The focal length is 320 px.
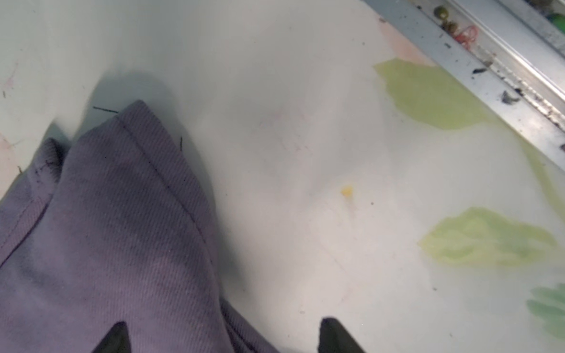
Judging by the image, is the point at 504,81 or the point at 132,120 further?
the point at 504,81

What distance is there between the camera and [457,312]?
0.15m

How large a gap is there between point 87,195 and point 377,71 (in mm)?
120

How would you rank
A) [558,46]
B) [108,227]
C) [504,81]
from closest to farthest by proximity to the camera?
[108,227], [504,81], [558,46]

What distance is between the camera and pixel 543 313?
147 mm

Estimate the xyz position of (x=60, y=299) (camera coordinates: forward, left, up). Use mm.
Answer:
(135, 101, -53)

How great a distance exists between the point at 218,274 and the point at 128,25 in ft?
0.35

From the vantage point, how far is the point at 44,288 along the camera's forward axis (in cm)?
13.9

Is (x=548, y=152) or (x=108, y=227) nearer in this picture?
(x=108, y=227)

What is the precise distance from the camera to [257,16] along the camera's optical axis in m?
0.12

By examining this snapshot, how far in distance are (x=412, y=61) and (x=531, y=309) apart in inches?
3.87

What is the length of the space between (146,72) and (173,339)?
10.2 cm

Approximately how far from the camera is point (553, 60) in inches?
5.80

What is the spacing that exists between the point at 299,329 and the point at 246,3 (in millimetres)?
129

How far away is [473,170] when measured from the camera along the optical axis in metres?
0.14

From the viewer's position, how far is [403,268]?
14.3 centimetres

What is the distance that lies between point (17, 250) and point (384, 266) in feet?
0.55

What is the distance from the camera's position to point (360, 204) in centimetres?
13.8

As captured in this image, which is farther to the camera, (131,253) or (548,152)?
(548,152)

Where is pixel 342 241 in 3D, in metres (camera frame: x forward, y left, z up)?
(0.141, -0.022, -0.024)

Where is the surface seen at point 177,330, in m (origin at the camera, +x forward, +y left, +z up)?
(0.125, 0.042, -0.056)

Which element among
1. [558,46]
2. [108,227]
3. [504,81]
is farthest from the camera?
[558,46]

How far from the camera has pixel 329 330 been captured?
3.75 inches
